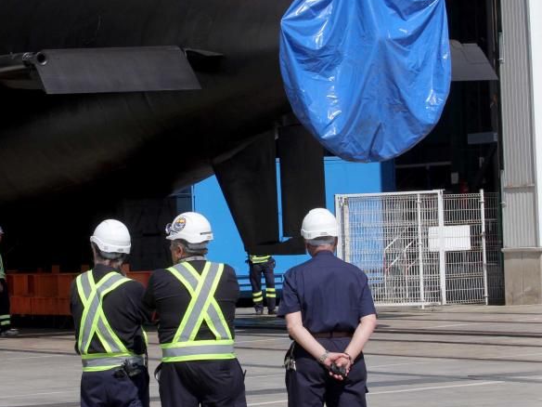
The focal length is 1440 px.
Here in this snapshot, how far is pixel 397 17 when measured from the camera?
66.8 ft

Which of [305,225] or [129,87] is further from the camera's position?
[129,87]

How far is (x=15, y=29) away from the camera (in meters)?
24.0

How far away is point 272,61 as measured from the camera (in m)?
20.5

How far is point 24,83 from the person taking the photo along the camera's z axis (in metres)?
20.5

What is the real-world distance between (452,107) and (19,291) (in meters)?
22.2

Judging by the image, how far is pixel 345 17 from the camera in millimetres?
20012

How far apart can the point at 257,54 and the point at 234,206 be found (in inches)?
112

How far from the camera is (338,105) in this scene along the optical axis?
1966 cm

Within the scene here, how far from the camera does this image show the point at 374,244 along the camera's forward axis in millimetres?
29300

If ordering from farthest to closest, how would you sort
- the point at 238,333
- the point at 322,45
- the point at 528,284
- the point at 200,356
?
the point at 528,284 > the point at 238,333 > the point at 322,45 > the point at 200,356

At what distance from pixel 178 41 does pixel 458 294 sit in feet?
36.7

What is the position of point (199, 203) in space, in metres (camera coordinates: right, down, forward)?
(-1.64, 0.01, 32.68)

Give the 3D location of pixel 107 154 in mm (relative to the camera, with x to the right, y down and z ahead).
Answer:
(-2648, -789, 23138)

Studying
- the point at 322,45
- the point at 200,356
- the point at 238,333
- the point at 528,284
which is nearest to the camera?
the point at 200,356

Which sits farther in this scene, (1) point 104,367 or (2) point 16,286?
(2) point 16,286

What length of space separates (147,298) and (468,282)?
22032mm

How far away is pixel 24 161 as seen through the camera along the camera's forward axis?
24.1m

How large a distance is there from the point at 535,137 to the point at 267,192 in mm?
9522

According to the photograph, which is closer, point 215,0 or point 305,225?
point 305,225

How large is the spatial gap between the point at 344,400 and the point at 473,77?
1286 centimetres

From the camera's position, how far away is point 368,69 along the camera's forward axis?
19.9 m

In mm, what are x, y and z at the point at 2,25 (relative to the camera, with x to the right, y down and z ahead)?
(-4565, -3023, 24241)
